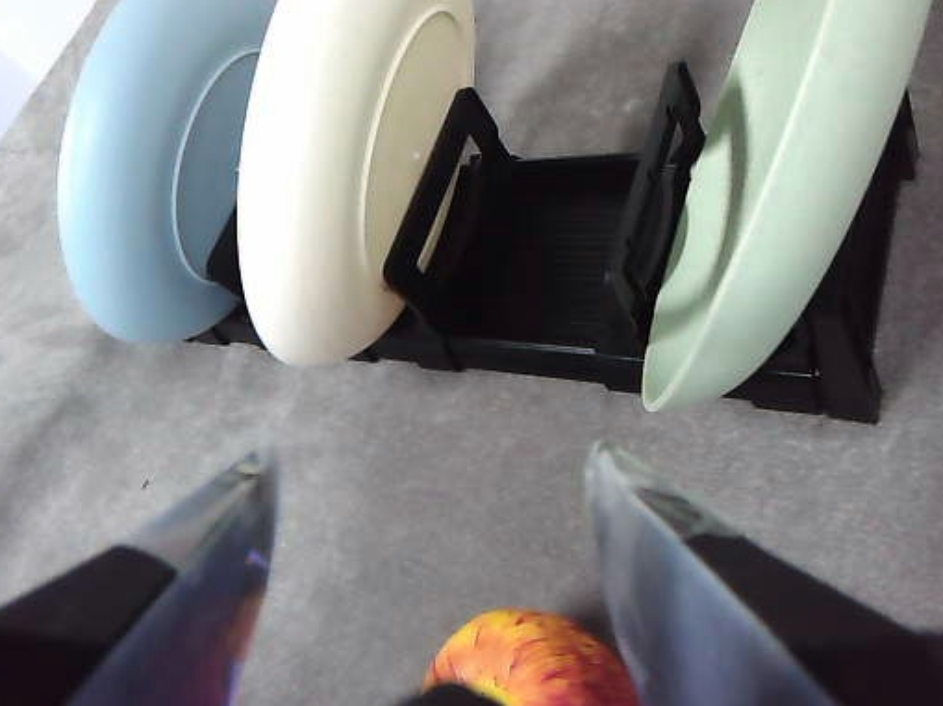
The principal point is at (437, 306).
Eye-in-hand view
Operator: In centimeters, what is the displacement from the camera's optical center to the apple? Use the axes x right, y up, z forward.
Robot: (3.6, -10.8, 23.9)
